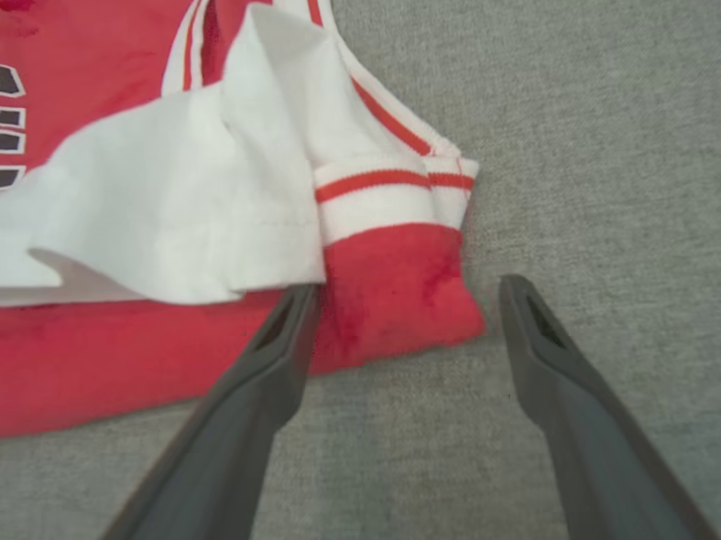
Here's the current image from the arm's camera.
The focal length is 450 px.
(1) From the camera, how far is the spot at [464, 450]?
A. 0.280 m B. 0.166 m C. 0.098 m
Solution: C. 0.098 m
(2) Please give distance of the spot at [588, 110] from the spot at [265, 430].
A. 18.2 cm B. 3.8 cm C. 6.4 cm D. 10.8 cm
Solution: D. 10.8 cm
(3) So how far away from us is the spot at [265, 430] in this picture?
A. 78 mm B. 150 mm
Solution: A. 78 mm
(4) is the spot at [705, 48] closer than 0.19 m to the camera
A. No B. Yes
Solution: B. Yes
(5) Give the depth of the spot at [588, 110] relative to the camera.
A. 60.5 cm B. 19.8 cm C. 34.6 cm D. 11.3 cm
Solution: D. 11.3 cm
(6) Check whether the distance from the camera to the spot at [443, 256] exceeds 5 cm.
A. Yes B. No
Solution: A. Yes
